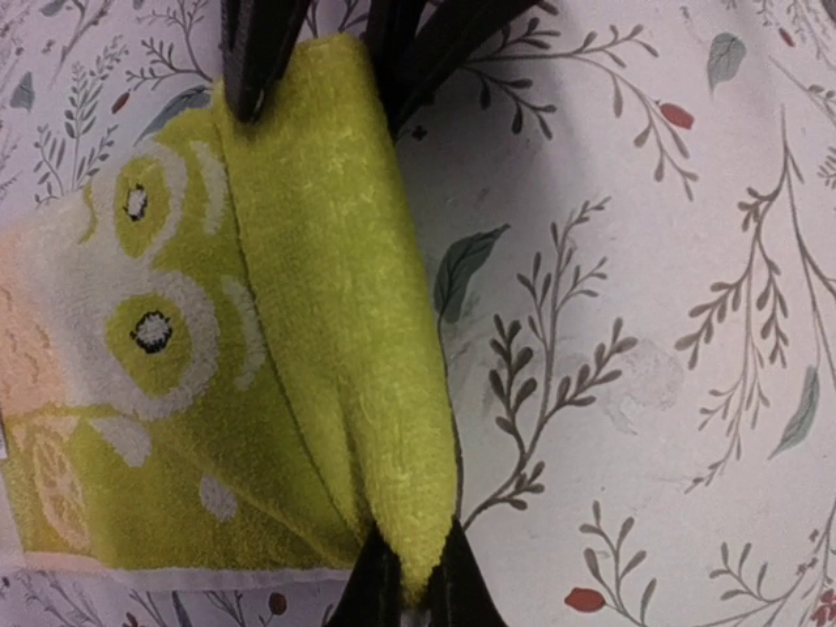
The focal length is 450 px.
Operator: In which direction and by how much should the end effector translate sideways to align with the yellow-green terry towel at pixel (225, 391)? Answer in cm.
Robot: From here, 4.4 cm left.
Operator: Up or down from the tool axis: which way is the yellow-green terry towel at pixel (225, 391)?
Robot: Go up.
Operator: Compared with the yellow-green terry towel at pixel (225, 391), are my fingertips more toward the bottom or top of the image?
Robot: The fingertips are closer to the bottom edge than the yellow-green terry towel at pixel (225, 391).
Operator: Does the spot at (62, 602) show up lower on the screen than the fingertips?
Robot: Yes.
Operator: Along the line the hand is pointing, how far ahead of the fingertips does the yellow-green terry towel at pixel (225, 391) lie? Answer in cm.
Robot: Approx. 1.6 cm.
